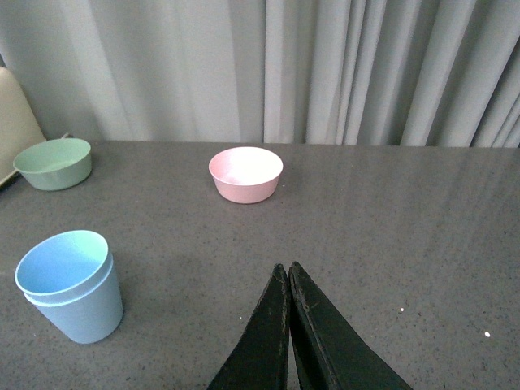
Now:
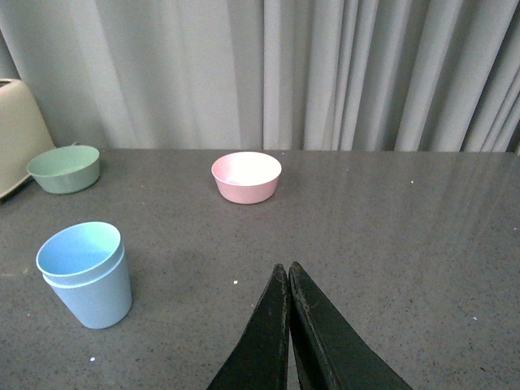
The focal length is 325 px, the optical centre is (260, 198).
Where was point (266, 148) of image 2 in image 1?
[266, 141]
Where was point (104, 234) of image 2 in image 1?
[91, 243]
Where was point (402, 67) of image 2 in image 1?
[412, 57]
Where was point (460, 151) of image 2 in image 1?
[470, 146]
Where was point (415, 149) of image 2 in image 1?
[423, 144]
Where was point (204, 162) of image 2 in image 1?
[201, 156]
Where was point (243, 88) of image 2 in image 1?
[243, 78]
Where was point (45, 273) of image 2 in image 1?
[25, 291]
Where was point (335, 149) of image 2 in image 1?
[339, 143]
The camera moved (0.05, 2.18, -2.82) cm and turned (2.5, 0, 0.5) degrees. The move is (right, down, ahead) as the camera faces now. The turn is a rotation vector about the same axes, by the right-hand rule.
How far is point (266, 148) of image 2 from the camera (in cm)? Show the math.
Match in image 1: (266, 141)
Lens distortion: small
Without the rotation = (266, 141) rotated by (-2.5, 0, -0.5) degrees = (266, 155)
Disparity in y = 155 - 148 = 7 px, too small to triangulate
Estimated depth: about 73.4 cm
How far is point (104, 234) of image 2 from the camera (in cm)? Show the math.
Match in image 1: (91, 243)
Lens distortion: small
Without the rotation = (91, 243) rotated by (-2.5, 0, -0.5) degrees = (90, 259)
Disparity in y = 259 - 234 = 25 px
Pixels from centre = 259 - 198 = 61 px
Depth = (focal length * move down - pixels from centre * move ahead) / disparity = (325 * 2.18 - 61 * (-2.82)) / 25 = (708.5 - (-172.02)) / 25 = 880.52 / 25 = 35.2 cm
